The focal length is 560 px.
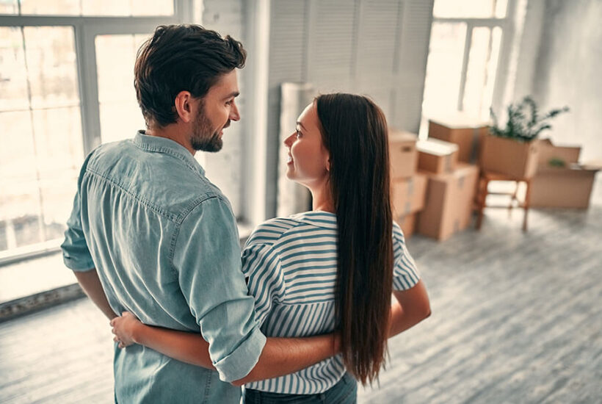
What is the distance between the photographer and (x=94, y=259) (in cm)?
130

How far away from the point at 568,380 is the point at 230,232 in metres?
2.58

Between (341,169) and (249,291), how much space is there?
1.09ft

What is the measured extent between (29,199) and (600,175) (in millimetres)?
5459

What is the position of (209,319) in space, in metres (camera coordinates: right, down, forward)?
(-0.16, 0.21, 0.99)

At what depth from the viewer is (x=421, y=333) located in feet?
10.7

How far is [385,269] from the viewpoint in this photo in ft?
4.24

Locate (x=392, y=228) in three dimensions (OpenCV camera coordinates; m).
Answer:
(0.21, 0.06, 1.31)

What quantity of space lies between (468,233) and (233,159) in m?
2.12

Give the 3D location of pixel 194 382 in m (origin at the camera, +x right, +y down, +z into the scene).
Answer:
(-0.22, 0.38, 1.16)

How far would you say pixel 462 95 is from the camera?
19.0ft

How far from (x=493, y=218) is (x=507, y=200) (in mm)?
581

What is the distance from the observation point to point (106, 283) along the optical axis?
4.32 feet

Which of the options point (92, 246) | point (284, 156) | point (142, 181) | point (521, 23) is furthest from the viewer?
point (521, 23)

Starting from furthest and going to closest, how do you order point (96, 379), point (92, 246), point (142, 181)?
1. point (96, 379)
2. point (92, 246)
3. point (142, 181)

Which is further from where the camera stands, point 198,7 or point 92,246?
point 198,7

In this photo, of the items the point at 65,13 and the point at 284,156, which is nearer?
the point at 65,13

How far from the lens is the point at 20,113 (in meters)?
3.30

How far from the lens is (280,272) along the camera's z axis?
112 cm

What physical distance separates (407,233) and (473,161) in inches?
40.0

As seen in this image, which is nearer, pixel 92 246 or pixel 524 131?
pixel 92 246

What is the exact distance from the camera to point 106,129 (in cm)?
362

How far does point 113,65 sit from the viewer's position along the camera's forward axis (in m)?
3.50
